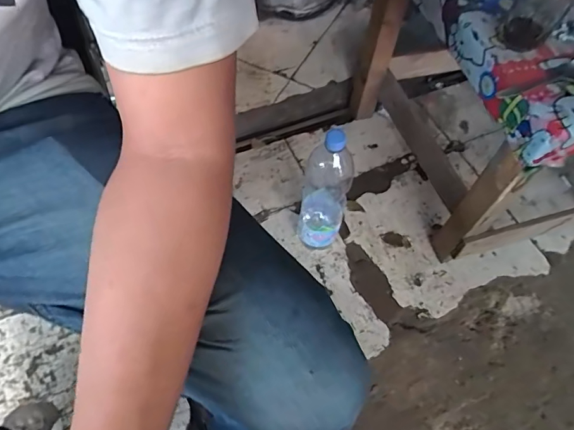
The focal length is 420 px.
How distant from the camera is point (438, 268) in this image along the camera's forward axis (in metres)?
0.93

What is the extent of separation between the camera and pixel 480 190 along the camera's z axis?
2.361ft

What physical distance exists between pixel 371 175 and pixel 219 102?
2.667 ft

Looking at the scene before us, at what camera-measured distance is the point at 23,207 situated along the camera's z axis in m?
0.32

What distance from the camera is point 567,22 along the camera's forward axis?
0.62 m

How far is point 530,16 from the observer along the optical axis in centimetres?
58.2

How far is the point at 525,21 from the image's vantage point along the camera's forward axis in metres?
0.59

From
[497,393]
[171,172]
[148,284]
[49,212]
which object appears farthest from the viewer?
[497,393]

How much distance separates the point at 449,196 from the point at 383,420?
457 mm

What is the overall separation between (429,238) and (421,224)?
4.1cm

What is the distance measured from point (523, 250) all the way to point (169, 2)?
971 millimetres

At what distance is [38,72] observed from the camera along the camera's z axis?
387 millimetres

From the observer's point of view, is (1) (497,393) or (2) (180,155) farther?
(1) (497,393)

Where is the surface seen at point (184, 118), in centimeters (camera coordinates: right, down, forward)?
(-6.5, -6.1, 26.8)

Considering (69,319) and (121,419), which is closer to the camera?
(121,419)

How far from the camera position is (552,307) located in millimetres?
938

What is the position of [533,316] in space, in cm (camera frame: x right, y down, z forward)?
(53.9, 22.2, 92.7)

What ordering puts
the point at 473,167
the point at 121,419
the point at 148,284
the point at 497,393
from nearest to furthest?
the point at 121,419
the point at 148,284
the point at 497,393
the point at 473,167

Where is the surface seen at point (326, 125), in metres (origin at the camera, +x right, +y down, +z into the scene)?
(0.101, -0.228, 1.075)

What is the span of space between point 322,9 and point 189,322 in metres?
1.15

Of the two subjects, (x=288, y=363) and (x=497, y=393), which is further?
(x=497, y=393)

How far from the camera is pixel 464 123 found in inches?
44.50

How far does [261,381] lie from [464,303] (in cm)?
73.4
